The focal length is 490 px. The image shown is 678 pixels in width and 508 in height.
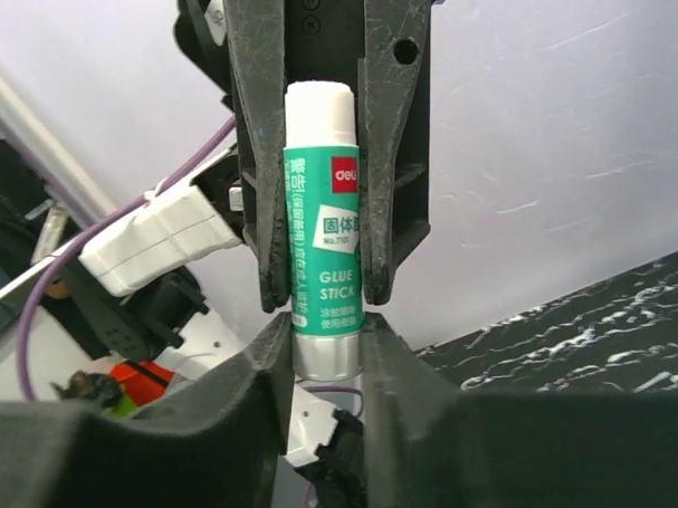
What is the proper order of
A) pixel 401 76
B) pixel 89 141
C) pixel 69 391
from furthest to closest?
pixel 69 391 > pixel 89 141 > pixel 401 76

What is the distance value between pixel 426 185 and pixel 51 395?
237.5cm

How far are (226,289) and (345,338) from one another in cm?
72.1

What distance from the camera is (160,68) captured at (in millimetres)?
658

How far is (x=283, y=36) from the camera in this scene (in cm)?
15.4

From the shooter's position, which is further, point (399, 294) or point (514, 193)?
point (399, 294)

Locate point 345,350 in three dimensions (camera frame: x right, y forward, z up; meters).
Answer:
(0.002, 0.126, -0.025)

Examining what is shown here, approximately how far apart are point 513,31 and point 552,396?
0.662 m

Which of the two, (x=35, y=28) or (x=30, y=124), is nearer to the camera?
(x=35, y=28)

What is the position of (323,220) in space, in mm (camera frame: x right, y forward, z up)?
(-4, 120, 8)

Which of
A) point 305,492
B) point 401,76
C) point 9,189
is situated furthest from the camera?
point 9,189

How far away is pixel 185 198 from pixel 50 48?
0.496m

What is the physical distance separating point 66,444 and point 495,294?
794 mm

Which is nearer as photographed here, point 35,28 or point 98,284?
point 98,284

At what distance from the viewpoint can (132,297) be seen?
450 millimetres

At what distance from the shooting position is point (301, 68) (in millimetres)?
167

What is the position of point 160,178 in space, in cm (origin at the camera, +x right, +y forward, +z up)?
(-26.7, 73.5, 11.4)

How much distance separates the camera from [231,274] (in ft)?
2.634

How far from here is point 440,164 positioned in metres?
0.684

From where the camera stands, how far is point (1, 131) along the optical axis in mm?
679

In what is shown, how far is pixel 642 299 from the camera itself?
2.045ft

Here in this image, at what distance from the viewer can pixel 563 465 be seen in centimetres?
3.0

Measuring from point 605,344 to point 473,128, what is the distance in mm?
330
